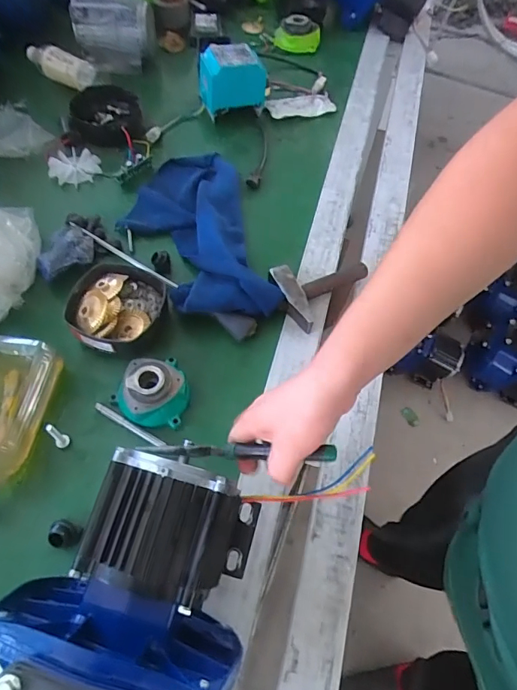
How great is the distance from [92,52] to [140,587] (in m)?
1.20

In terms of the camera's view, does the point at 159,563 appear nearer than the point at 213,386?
Yes

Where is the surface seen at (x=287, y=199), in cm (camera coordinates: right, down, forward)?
(6.1, -30.5, 93.3)

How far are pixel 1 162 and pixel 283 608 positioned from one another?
123.9cm

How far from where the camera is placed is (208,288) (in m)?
0.66

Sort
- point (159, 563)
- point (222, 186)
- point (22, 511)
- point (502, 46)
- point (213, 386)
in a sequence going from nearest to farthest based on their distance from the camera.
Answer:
point (159, 563) < point (22, 511) < point (213, 386) < point (222, 186) < point (502, 46)

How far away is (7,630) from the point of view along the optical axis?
0.32 meters

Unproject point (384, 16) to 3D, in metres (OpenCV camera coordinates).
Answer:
(0.353, -0.921, 1.244)

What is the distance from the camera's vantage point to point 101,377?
65.3 centimetres

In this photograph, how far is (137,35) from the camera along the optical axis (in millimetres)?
1060

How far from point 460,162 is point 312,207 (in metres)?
0.62

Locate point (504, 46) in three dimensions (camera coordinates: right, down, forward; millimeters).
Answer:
(1208, -1467, 2180)

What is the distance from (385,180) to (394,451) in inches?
32.65

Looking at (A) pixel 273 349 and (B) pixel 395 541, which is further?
(B) pixel 395 541

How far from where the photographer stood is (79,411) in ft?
2.06

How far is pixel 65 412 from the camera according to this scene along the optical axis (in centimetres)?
63.1

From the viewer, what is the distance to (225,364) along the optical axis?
0.67 metres

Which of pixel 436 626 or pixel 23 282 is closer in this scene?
pixel 23 282

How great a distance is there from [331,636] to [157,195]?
29.01 inches

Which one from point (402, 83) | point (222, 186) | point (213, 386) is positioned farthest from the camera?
point (402, 83)

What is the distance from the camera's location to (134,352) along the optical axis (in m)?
0.68

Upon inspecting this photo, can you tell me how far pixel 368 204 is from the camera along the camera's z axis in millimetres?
1774

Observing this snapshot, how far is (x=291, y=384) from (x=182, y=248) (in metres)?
0.47
